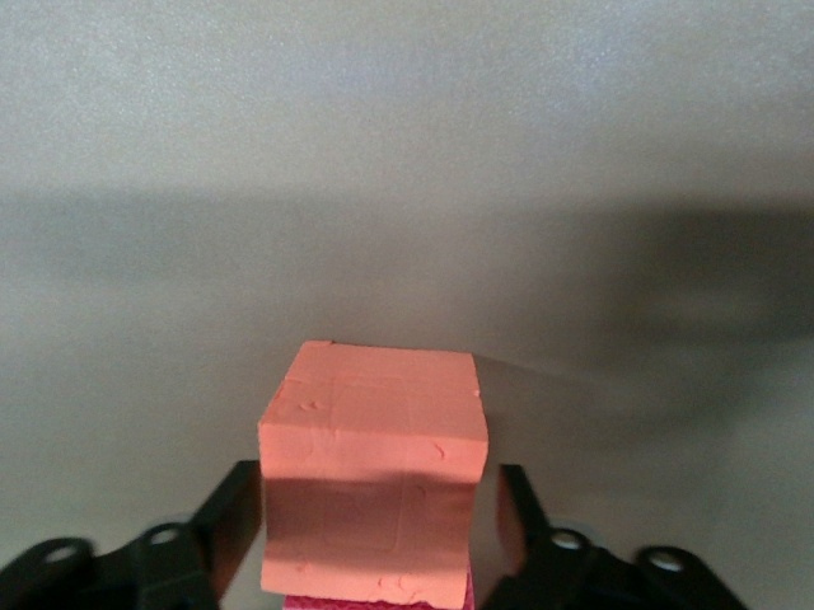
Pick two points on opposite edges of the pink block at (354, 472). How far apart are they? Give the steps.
Actual size: about 5.6 cm
Edge pixels: (261, 464), (475, 483)
Size in pixels = sqrt((475 - 261)^2 + (483 - 464)^2) = 215 px
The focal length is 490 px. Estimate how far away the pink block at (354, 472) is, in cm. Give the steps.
Depth = focal length * actual size / size in pixels = 490 * 5.6 / 215 = 12.8 cm
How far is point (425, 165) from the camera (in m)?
0.160
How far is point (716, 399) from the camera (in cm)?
18.3
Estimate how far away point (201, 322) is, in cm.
18.1
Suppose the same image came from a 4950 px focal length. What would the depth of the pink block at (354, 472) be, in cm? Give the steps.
Depth = focal length * actual size / size in pixels = 4950 * 5.6 / 215 = 128.9 cm
